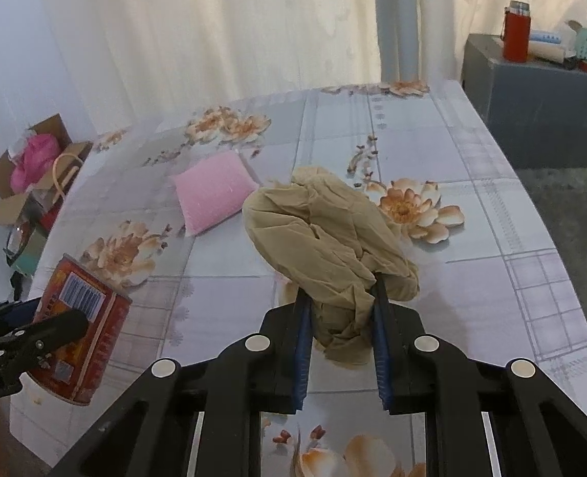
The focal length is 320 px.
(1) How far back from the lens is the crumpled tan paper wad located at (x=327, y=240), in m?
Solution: 0.112m
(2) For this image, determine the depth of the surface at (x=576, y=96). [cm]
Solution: 59.3cm
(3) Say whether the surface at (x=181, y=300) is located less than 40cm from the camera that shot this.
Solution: yes
